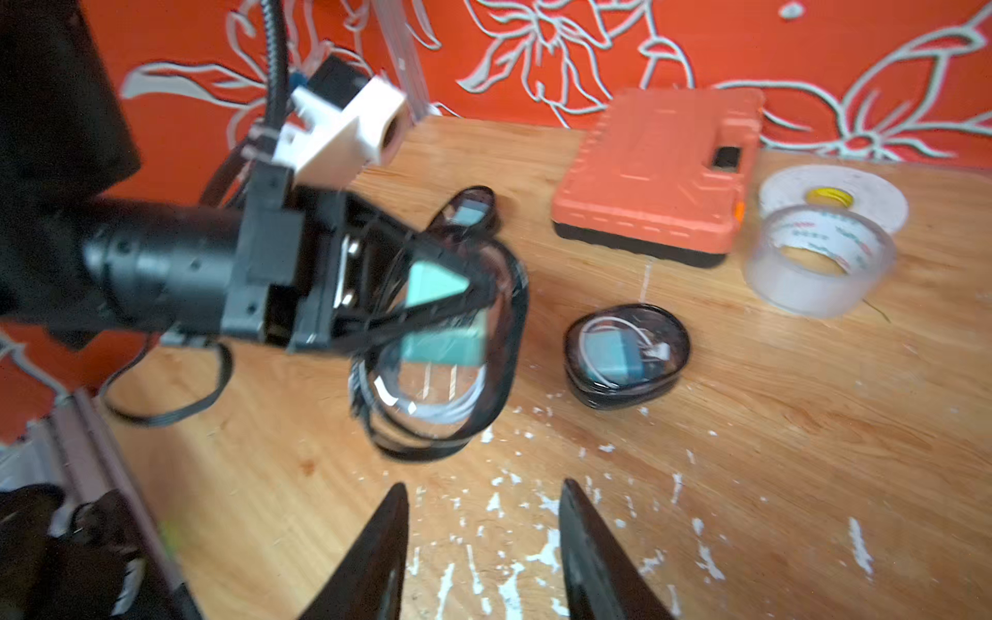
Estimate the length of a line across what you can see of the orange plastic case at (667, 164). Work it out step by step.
True size ≈ 18.6 cm
Edges: (581, 146), (747, 181)
Size in the image = √((747 - 581)² + (181 - 146)²) = 170 px
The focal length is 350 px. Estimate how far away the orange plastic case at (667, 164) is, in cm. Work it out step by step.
Depth = focal length · true size / size in the image = 350 · 18.6 / 170 = 38.3 cm
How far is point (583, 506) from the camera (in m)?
0.08
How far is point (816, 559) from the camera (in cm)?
22.0
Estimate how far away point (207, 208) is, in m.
0.15
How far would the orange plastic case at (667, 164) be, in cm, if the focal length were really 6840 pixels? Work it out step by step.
Depth = focal length · true size / size in the image = 6840 · 18.6 / 170 = 748.4 cm
